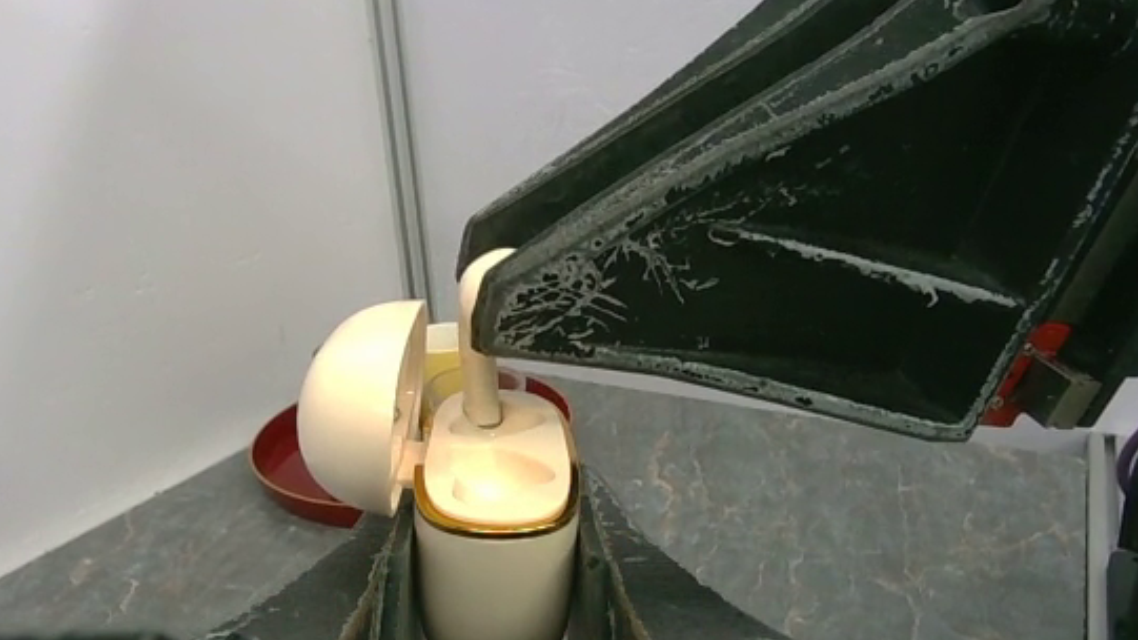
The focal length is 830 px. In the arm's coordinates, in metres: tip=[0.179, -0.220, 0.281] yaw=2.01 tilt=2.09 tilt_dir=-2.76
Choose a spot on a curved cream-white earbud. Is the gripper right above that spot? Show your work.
Curved cream-white earbud: at (482, 373)
Where the gripper would land: (503, 490)
Error right in the picture ~ -0.001 m
Error up in the picture ~ -0.013 m, ignoring height (the point only appears above the landing spot because of the viewpoint)
Picture right, in the arm's axes = (cos(yaw), sin(yaw)) = (cos(2.01), sin(2.01)) = (-0.425, 0.905)
Picture up, in the arm's axes = (-sin(yaw), cos(yaw)) = (-0.905, -0.425)
Move = error right * picture right + error up * picture up = -0.001 * (-0.425, 0.905) + (-0.013) * (-0.905, -0.425) = (0.012, 0.005) m
Target = tip + move = (0.179, -0.220) + (0.012, 0.005) = (0.191, -0.215) m
Distance to move = sqrt(0.012**2 + 0.005**2) = 0.013 m
Lined up (within 0.02 m)? 0.013 < 0.02, so yes
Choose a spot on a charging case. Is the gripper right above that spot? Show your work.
Charging case: at (497, 552)
Where the gripper would land: (503, 490)
Error right in the picture ~ 0.001 m
Error up in the picture ~ -0.036 m
Picture right, in the arm's axes = (cos(yaw), sin(yaw)) = (cos(2.01), sin(2.01)) = (-0.425, 0.905)
Picture up, in the arm's axes = (-sin(yaw), cos(yaw)) = (-0.905, -0.425)
Move = error right * picture right + error up * picture up = 0.001 * (-0.425, 0.905) + (-0.036) * (-0.905, -0.425) = (0.032, 0.016) m
Target = tip + move = (0.179, -0.220) + (0.032, 0.016) = (0.211, -0.204) m
Distance to move = sqrt(0.032**2 + 0.016**2) = 0.036 m
Lined up (within 0.02 m)? 0.036 >= 0.02, so no
